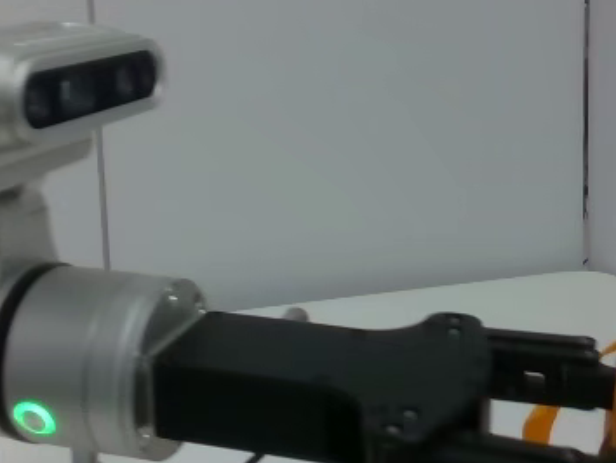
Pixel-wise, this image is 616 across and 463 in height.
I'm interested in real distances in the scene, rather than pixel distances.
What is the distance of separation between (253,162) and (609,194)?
31.2cm

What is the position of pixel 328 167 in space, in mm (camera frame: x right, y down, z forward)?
(16, -52, 861)

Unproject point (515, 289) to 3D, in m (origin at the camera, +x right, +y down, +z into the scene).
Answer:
(0.175, 0.049, 0.879)

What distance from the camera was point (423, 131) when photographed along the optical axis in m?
0.879

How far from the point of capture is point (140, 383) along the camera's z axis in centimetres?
33.4

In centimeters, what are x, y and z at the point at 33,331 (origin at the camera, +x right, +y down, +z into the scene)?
(-8.7, 3.2, 34.1)

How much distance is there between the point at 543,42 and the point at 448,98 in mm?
99

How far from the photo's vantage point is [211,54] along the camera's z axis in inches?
32.12

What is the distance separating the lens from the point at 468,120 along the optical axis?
88.9cm

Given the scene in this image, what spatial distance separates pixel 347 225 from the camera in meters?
0.875

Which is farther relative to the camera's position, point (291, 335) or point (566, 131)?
point (566, 131)

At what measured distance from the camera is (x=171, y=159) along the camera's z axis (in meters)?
0.822

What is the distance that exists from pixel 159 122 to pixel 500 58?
0.963ft

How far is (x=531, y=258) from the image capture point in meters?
0.930

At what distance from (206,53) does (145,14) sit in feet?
0.176

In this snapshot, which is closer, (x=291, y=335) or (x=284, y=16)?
(x=291, y=335)

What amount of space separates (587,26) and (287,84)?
0.271 metres

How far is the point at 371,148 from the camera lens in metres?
0.869

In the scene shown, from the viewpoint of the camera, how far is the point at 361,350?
13.27 inches

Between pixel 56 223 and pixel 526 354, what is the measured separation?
0.522 metres

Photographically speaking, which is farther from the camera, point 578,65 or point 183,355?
point 578,65
